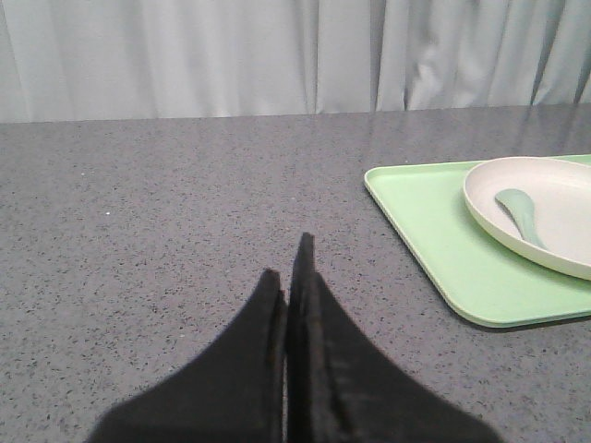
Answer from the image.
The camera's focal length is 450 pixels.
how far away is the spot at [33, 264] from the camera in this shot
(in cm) Its depth is about 40.1 centimeters.
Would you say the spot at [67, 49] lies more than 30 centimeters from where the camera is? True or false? true
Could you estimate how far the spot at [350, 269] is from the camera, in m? That's 0.410 meters.
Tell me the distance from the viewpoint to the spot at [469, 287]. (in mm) I'd estimate 391 millimeters.
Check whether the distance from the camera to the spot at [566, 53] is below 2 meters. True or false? true
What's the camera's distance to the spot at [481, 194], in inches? I'd estimate 20.1 inches.
